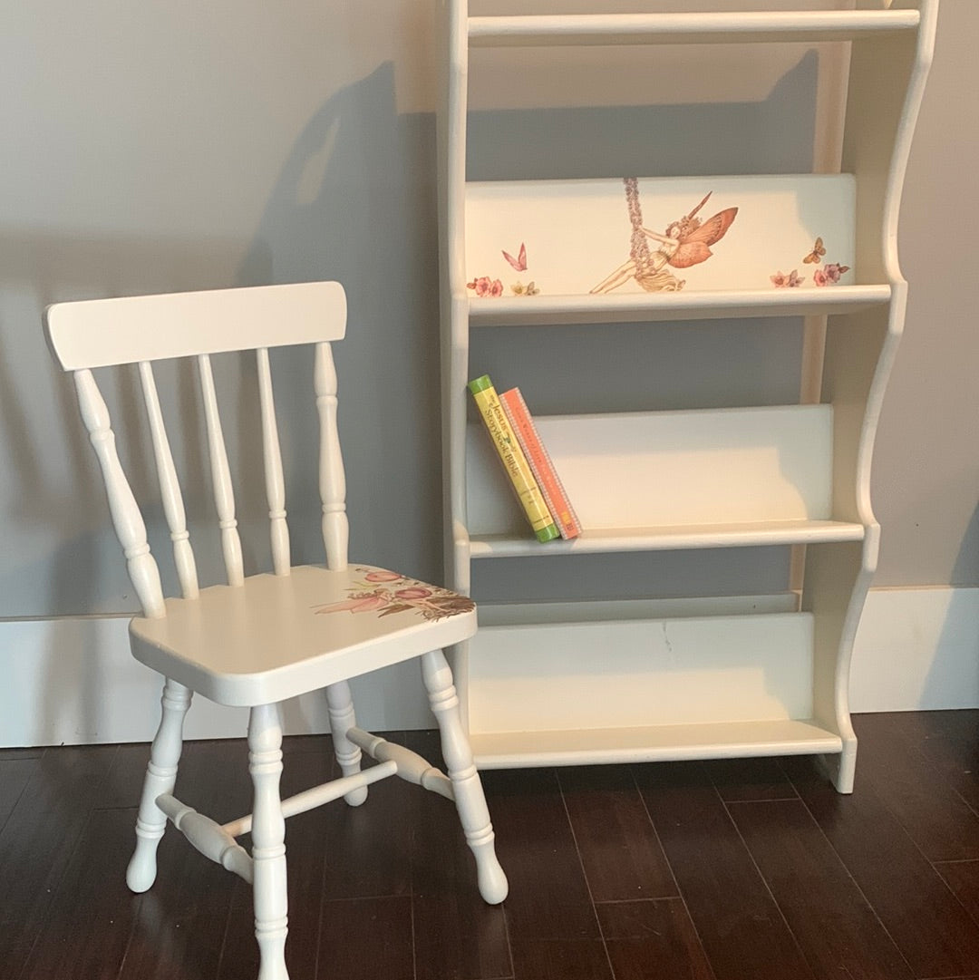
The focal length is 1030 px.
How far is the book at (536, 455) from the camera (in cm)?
142.4
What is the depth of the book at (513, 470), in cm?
140.9
